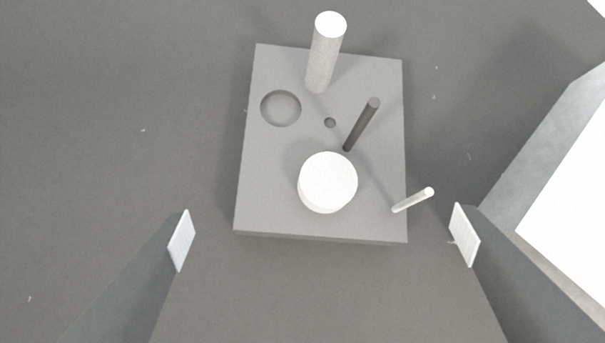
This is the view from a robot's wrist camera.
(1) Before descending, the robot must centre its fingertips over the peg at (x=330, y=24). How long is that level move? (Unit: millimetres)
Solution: Approx. 110mm.
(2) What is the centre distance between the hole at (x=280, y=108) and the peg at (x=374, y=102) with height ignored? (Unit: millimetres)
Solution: Approx. 50mm.
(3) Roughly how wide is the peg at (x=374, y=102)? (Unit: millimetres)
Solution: Approx. 6mm.
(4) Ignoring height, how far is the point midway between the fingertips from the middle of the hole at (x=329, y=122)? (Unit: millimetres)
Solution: Approx. 83mm.
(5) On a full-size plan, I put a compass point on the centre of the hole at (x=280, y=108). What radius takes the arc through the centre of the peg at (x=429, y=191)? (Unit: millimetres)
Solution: Approx. 97mm.
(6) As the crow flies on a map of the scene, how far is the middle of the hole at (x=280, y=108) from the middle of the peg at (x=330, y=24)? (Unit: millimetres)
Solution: Approx. 32mm.
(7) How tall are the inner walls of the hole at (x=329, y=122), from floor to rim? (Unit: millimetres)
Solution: Approx. 3mm.
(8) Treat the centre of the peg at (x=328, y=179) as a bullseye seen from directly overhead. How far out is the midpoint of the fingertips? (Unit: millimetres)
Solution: Approx. 40mm.
